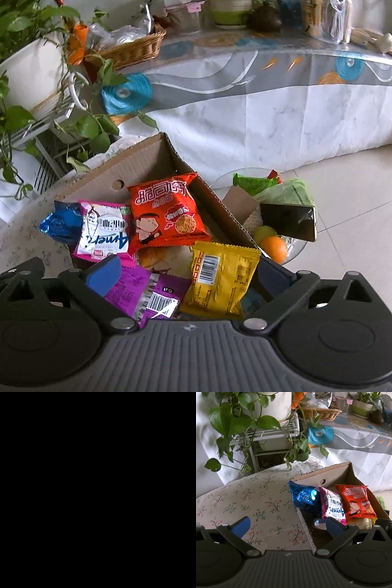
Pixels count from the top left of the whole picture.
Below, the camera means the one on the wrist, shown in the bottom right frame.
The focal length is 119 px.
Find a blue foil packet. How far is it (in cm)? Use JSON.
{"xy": [303, 497], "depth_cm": 22.9}
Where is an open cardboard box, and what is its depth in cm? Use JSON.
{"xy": [337, 471], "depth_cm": 32.1}
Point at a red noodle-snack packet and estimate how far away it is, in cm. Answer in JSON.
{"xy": [356, 500], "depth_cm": 24.3}
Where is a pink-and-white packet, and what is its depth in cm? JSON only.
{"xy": [332, 505], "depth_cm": 23.1}
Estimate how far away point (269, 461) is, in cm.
88.8
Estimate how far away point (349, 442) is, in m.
0.434
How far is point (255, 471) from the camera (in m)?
0.693
